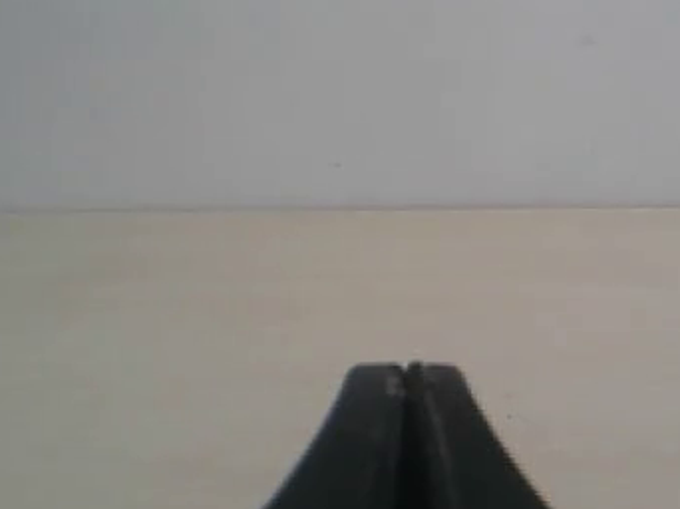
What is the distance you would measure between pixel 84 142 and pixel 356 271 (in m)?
0.209

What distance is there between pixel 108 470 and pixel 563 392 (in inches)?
8.83

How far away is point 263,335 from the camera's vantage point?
1.840 ft

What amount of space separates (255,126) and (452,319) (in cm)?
20.0

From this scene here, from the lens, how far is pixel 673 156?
2.226 ft

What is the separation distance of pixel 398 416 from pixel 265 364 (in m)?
0.438

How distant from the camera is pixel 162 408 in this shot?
504mm

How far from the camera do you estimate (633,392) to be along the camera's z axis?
0.502 meters

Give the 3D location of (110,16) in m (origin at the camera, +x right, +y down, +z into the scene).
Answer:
(-0.146, -0.152, 0.627)

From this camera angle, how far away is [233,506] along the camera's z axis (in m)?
0.438

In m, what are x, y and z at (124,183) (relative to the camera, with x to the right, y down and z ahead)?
(-0.149, -0.050, 0.690)

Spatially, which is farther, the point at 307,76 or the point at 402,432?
the point at 307,76

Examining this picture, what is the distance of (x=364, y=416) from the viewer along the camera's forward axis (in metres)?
0.101

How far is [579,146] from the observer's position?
675mm

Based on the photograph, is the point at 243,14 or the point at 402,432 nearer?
the point at 402,432

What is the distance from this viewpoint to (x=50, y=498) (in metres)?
0.449

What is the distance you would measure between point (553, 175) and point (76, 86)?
33.2 centimetres

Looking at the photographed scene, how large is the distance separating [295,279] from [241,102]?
130 mm

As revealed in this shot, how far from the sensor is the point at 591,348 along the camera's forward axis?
0.538 meters

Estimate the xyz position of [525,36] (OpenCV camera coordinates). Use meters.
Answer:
(0.123, -0.144, 0.632)

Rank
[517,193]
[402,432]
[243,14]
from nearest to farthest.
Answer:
[402,432]
[243,14]
[517,193]

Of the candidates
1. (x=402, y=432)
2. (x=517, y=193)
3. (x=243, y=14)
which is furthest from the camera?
(x=517, y=193)

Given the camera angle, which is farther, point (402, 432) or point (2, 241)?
point (2, 241)
